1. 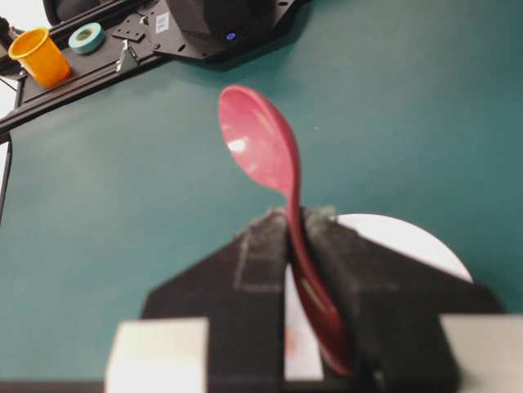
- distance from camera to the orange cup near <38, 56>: 68 centimeters.
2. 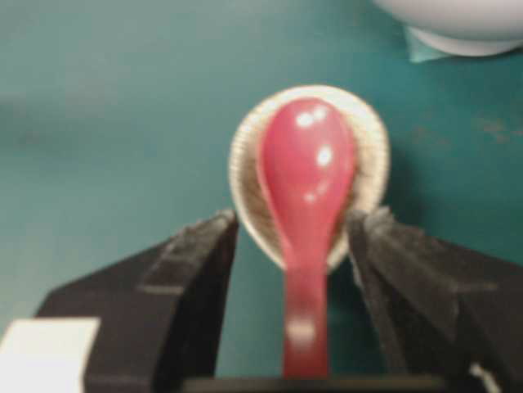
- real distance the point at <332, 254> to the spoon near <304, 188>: 3 centimeters.
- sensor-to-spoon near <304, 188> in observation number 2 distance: 21 centimeters.
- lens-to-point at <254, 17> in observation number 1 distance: 60 centimeters.
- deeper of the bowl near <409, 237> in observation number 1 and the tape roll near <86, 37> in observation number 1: The tape roll.
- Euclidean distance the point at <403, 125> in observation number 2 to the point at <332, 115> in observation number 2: 5 centimeters.
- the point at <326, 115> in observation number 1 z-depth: 51 centimeters.
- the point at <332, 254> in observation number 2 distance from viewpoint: 19 centimeters.
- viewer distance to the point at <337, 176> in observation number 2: 21 centimeters.
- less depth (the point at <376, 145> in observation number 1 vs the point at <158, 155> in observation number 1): The point at <376, 145> in observation number 1.
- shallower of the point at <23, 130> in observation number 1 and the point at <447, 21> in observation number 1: The point at <447, 21> in observation number 1.
